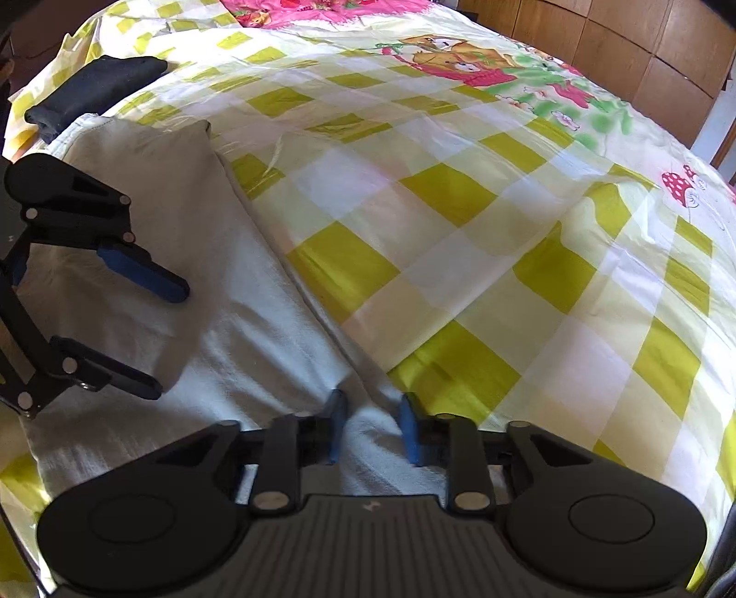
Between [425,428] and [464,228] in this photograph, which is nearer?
[425,428]

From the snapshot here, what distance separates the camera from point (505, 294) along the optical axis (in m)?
0.184

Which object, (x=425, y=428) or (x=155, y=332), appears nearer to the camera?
(x=425, y=428)

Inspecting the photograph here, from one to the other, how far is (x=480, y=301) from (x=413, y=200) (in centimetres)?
8.6

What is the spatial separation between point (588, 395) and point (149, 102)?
0.559 m

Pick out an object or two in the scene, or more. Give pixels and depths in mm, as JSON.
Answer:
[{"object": "checked bedspread", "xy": [460, 229], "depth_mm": 207}]

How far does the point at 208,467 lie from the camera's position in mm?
63

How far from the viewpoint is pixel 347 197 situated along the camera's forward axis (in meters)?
0.214

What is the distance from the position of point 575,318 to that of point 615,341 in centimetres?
3.2

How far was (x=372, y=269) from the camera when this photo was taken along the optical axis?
184 millimetres

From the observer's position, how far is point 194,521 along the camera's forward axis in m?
0.045

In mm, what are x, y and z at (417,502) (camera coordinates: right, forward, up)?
(8, 55, -33)

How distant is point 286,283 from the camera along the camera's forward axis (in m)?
0.173

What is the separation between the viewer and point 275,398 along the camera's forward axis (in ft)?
0.459

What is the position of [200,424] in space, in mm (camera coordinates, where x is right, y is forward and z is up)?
(-74, 130, -46)

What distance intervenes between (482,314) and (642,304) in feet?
0.435

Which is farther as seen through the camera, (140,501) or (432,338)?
(432,338)

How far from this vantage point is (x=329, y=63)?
38.9 cm
